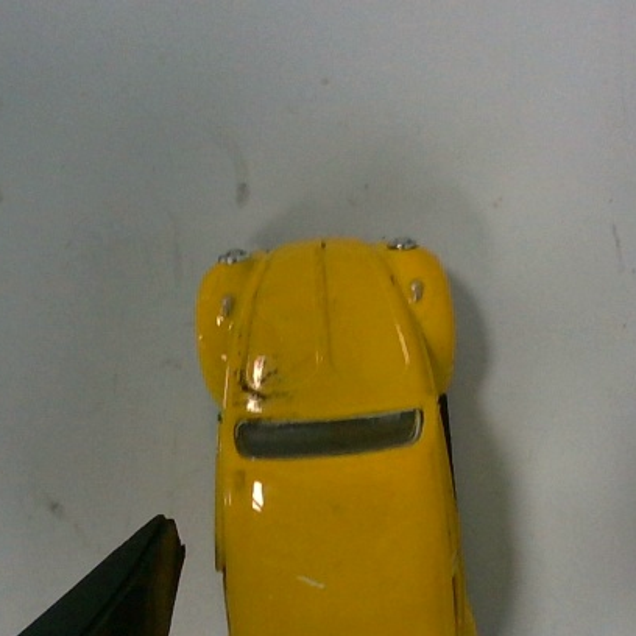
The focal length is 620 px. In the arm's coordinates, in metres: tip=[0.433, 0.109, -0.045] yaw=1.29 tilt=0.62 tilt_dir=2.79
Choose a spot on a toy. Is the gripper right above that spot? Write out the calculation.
Toy: at (326, 334)
Spot straight below the gripper: (401, 520)
Error right in the picture ≈ -0.013 m
Error up in the picture ≈ 0.030 m
Picture right, in the arm's axes = (cos(yaw), sin(yaw)) = (cos(1.29), sin(1.29)) = (0.277, 0.961)
Picture up, in the arm's axes = (-sin(yaw), cos(yaw)) = (-0.961, 0.277)
Move = error right × picture right + error up × picture up = -0.013 × (0.277, 0.961) + 0.030 × (-0.961, 0.277) = (-0.032, -0.004) m
New position = tip + move = (0.433, 0.109) + (-0.032, -0.004) = (0.401, 0.105) m
Distance to move = √((-0.032)² + (-0.004)²) = 0.032 m
Lined up (within 0.02 m)? 0.032 ≥ 0.02, so no
